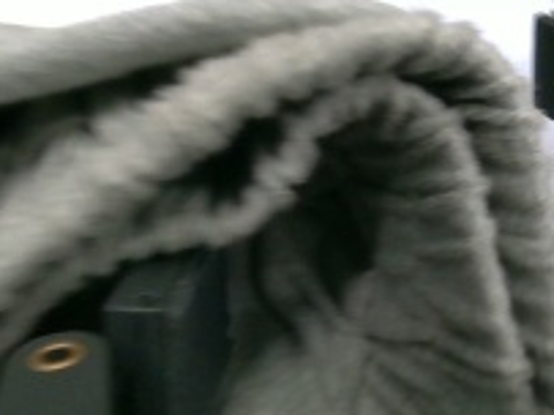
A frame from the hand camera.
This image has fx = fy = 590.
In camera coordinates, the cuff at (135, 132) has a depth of 0.07 meters.
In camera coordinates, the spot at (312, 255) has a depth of 0.10 meters.
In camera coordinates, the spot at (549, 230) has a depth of 0.07 meters.
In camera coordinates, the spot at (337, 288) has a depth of 0.10 meters.
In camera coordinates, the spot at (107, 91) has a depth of 0.08 meters.
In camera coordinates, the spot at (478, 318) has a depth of 0.07 meters.
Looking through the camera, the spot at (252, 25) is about 0.08 meters away.
